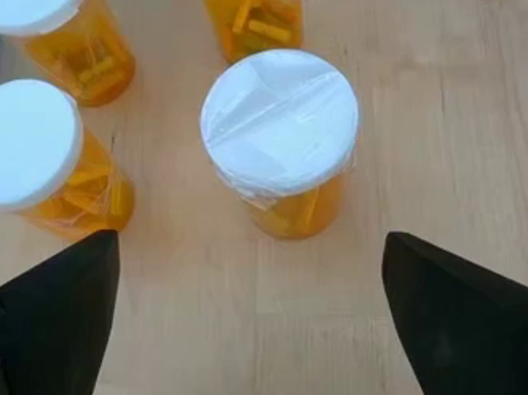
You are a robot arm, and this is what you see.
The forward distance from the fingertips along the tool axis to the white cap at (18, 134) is 65 millimetres.
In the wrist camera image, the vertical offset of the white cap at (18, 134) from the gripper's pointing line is 10 millimetres up.
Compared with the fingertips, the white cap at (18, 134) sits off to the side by 70 millimetres to the left.
